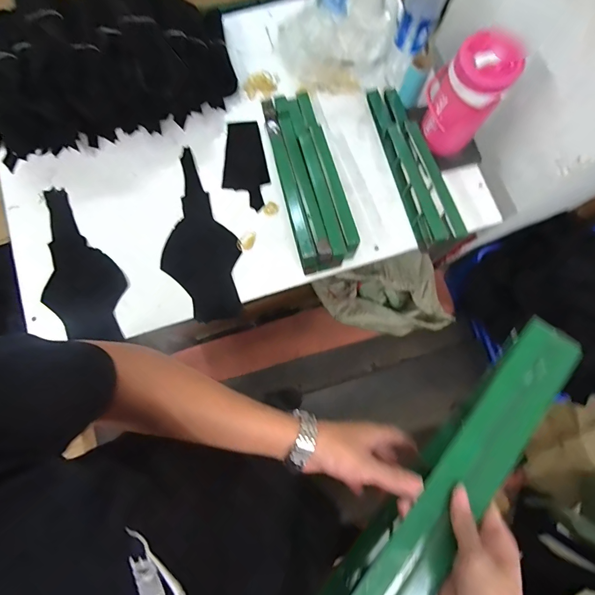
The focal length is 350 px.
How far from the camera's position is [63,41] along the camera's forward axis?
29.18 inches

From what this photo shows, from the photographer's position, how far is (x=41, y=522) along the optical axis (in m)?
0.160

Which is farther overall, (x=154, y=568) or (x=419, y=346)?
(x=419, y=346)

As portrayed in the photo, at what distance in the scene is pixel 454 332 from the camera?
1.455m

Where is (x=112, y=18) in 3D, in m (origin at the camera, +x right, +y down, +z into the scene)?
(-0.403, -0.607, 0.762)

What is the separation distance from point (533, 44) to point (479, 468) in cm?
99.5

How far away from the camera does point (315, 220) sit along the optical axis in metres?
0.848

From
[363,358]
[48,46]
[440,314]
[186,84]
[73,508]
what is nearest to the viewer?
[73,508]

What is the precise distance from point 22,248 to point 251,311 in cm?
80.6

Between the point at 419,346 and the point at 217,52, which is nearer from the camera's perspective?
the point at 217,52

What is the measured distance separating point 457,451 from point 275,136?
84.6 cm

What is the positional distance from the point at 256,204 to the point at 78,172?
1.574 feet

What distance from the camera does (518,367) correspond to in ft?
1.391

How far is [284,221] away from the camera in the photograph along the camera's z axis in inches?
36.11

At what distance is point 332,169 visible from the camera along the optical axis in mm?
857

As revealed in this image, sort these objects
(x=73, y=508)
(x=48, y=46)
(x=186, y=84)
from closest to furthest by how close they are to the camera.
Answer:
(x=73, y=508)
(x=48, y=46)
(x=186, y=84)

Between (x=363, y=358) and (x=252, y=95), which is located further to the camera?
(x=363, y=358)

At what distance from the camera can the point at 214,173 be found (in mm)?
954

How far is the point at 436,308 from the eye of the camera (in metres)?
1.120

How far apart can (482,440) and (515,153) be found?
0.880 meters

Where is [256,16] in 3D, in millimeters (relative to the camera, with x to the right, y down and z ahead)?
(-119, -821, 1022)

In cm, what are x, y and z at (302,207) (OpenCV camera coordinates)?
(1.2, -22.3, 87.0)

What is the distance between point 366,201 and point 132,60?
660mm
